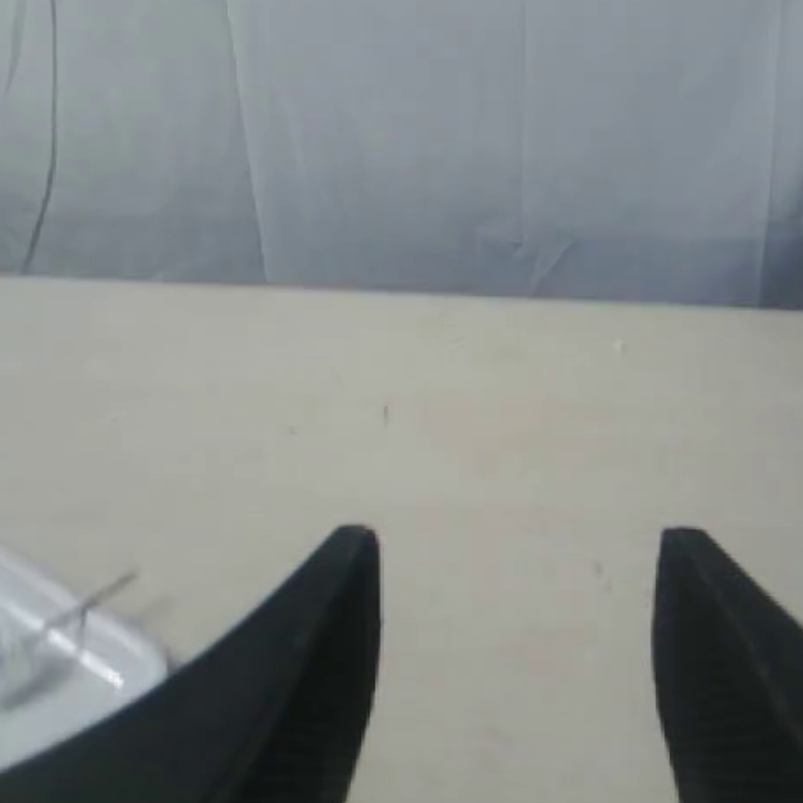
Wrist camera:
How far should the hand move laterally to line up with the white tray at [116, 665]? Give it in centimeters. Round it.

left 16 cm

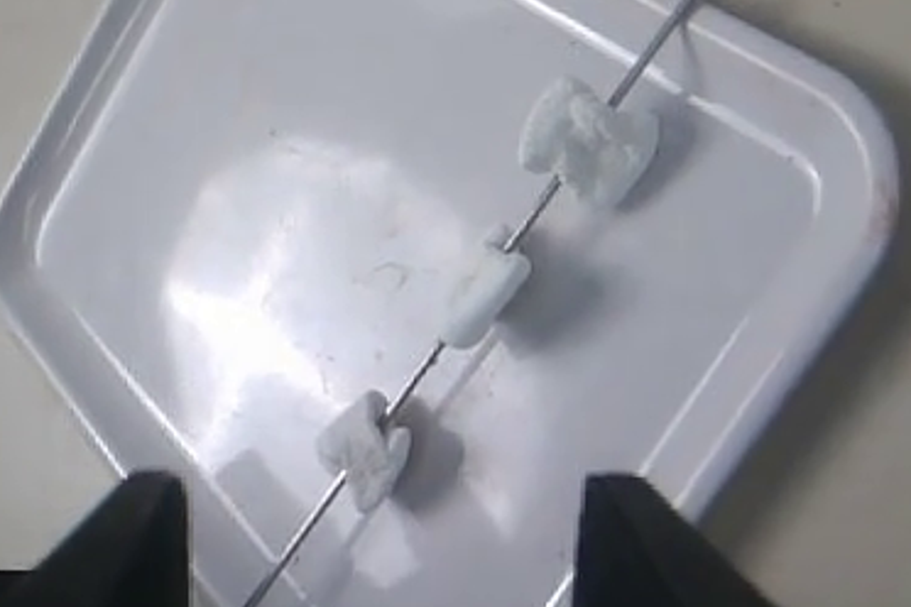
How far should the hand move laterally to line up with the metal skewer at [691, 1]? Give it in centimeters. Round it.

right 7 cm

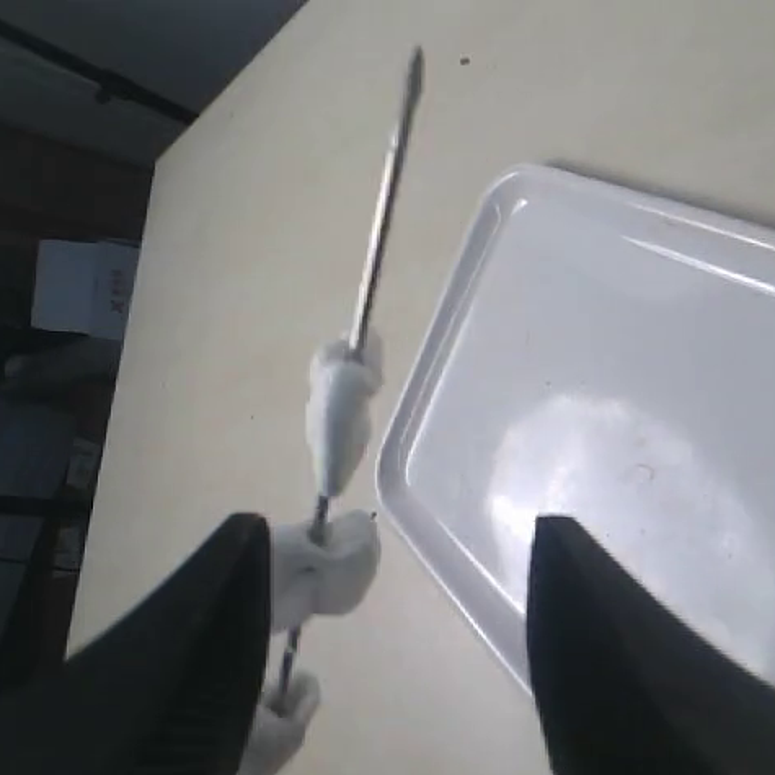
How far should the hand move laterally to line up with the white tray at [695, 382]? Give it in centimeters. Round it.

right 11 cm

